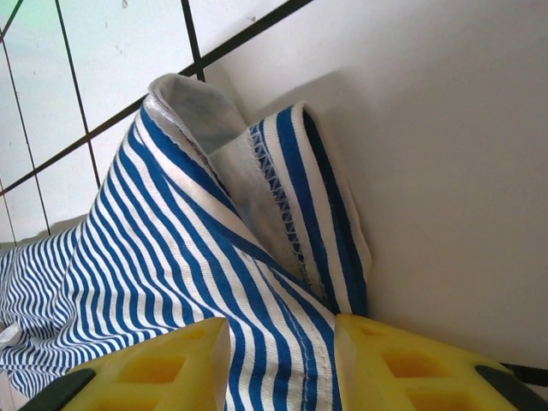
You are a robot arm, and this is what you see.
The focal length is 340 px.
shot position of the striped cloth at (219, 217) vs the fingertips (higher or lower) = higher
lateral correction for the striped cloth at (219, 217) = left
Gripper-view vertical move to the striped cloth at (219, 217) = up
